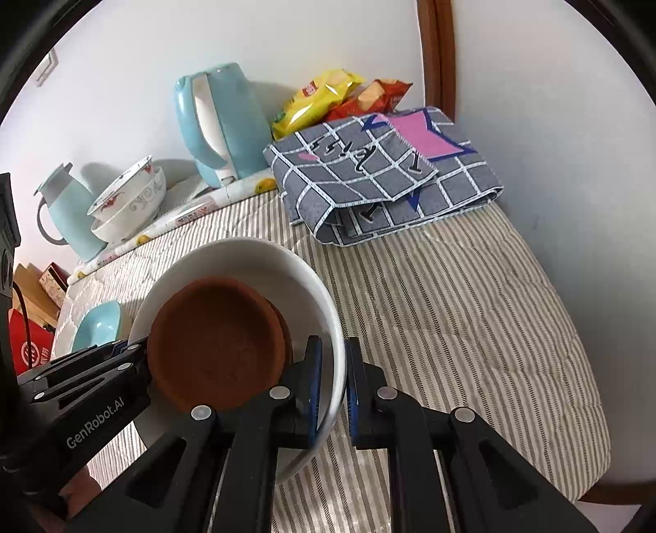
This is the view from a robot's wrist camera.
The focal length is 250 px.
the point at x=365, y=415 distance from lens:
7.0 centimetres
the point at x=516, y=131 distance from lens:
27.9 centimetres
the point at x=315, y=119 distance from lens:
35.7 centimetres
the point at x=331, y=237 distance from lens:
26.4 centimetres
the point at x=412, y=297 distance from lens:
22.6 centimetres
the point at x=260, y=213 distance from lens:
33.0 centimetres
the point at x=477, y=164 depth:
25.5 centimetres
